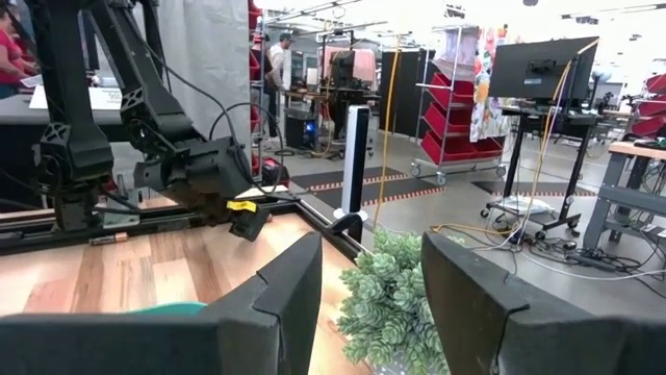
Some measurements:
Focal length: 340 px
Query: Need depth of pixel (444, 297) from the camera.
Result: about 8.3 centimeters
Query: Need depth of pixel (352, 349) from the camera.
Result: about 27.7 centimeters
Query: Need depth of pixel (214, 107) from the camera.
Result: about 213.6 centimeters
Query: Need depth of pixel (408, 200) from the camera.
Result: about 345.9 centimeters
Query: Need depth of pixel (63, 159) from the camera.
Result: about 46.9 centimeters
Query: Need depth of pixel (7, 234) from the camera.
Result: about 48.5 centimeters
